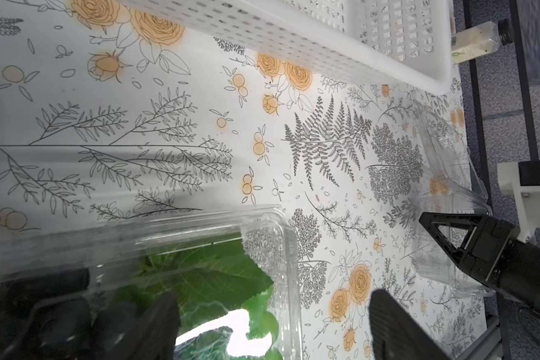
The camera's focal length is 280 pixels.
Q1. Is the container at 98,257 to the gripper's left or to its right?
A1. Easy: left.

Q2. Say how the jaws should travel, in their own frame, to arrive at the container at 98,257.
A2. Using the gripper's own axes, the move from the fingertips to the container at 98,257 is 0.107 m left, 0.048 m down and 0.062 m forward.

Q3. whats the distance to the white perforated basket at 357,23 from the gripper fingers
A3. The fingertips are 0.341 m from the white perforated basket at 357,23.

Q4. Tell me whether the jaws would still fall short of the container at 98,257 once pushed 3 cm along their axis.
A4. Yes.

